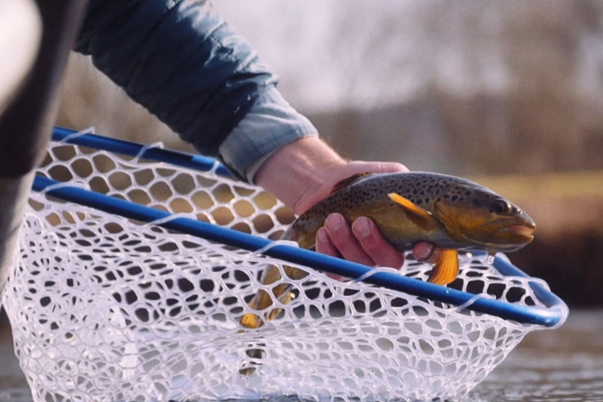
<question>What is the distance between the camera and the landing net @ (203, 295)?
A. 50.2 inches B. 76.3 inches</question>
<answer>A</answer>
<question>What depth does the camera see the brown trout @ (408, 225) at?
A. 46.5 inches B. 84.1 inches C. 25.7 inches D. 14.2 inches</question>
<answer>A</answer>
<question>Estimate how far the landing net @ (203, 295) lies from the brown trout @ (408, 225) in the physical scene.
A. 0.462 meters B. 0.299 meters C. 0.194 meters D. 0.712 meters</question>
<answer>C</answer>
